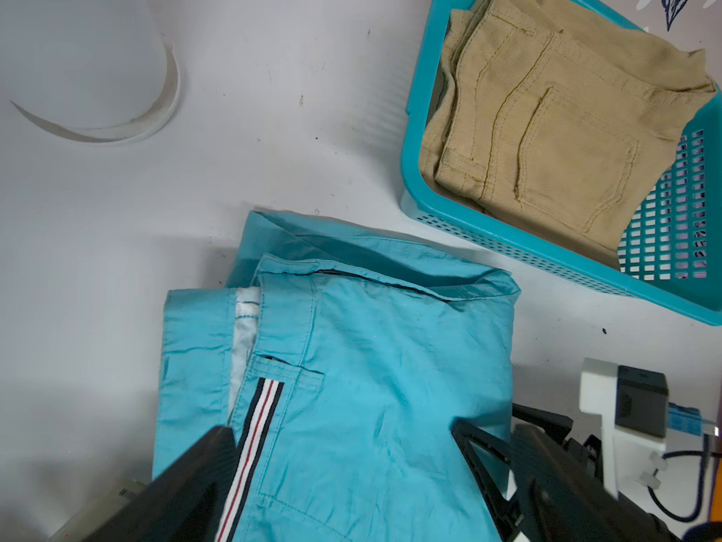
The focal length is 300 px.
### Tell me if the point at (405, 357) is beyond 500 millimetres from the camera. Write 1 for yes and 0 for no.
0

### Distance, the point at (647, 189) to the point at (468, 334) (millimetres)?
roughly 274 millimetres

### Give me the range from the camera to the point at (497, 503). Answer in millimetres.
roughly 221 millimetres

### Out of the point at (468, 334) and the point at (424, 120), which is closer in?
the point at (424, 120)

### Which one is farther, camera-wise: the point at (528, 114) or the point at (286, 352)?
the point at (528, 114)

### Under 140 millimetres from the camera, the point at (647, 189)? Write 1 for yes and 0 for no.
0

